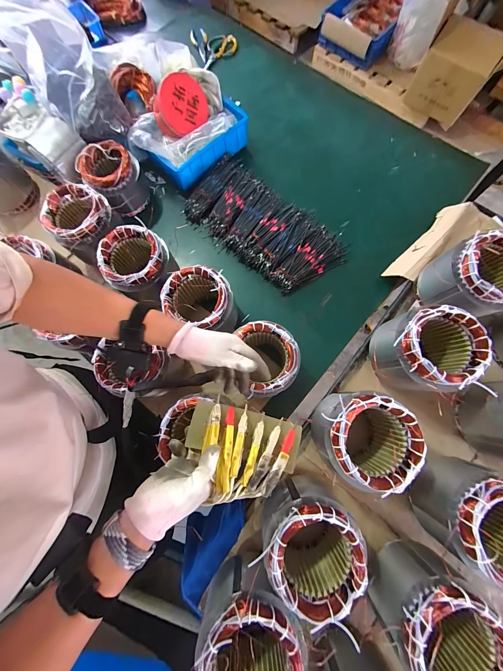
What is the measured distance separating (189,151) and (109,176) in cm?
23.0

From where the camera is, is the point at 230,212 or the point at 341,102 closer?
the point at 230,212

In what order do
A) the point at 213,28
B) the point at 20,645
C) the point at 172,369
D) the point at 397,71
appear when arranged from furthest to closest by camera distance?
the point at 397,71, the point at 213,28, the point at 172,369, the point at 20,645

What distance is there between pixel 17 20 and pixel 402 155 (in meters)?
1.031

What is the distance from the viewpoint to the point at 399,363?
46.8cm

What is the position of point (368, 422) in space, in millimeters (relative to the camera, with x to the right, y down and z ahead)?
(247, 184, 543)

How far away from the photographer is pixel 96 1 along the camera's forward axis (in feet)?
3.076

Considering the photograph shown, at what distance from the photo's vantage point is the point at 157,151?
71.2cm

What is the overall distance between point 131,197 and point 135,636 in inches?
39.46

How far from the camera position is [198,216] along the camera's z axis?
751mm

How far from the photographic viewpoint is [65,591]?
0.931ft

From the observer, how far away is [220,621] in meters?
0.357

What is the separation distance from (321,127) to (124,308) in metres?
0.891

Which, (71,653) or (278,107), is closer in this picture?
(71,653)

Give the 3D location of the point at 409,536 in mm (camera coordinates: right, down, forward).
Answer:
(306, 389, 498)

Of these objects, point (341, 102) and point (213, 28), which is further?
point (213, 28)

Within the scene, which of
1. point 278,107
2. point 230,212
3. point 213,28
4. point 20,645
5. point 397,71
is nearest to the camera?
point 20,645

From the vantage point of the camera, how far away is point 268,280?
2.314ft

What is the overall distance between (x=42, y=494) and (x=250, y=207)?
727 mm

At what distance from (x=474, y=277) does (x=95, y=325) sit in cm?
64.8

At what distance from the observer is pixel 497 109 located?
1728 millimetres

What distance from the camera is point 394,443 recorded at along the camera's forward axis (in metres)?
0.458

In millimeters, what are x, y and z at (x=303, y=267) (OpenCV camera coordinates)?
(139, -181, 686)
